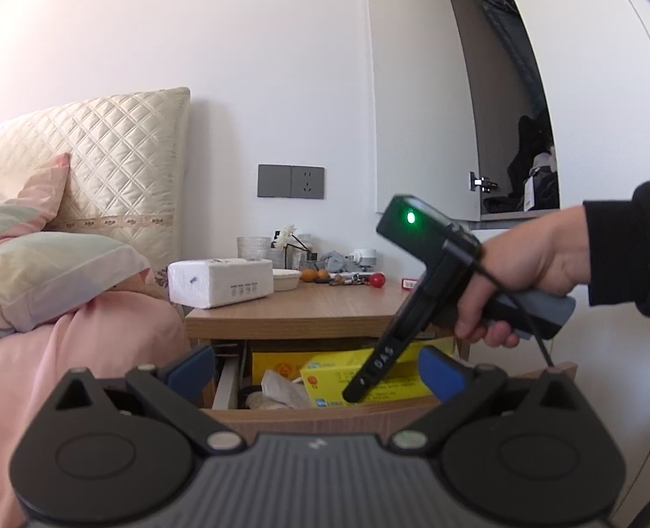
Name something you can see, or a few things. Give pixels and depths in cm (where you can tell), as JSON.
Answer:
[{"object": "white tissue pack", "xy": [220, 283], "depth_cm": 38.1}, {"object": "pink-covered bed", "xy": [67, 353], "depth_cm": 22.8}, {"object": "yellow box", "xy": [335, 376]}, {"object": "red ball", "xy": [378, 281], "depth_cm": 61.7}]

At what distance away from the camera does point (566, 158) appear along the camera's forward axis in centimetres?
51.7

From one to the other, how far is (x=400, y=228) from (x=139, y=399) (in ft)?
0.620

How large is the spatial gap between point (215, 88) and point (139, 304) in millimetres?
605

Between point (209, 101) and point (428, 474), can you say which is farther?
point (209, 101)

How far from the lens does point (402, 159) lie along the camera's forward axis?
830 mm

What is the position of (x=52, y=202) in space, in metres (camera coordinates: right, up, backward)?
(-0.579, 0.138, -0.474)

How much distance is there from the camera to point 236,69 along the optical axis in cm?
73.3

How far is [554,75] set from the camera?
490mm

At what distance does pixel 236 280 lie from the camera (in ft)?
1.340

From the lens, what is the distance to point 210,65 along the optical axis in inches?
28.13

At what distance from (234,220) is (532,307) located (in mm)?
698

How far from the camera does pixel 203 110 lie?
725mm

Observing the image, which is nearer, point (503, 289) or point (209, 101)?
point (503, 289)

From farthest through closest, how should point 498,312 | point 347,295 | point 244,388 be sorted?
point 347,295 → point 244,388 → point 498,312

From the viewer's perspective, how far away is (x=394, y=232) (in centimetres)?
21.8

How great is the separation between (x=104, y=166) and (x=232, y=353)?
526mm

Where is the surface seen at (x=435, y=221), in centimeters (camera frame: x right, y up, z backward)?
(7.5, 2.9, -20.4)
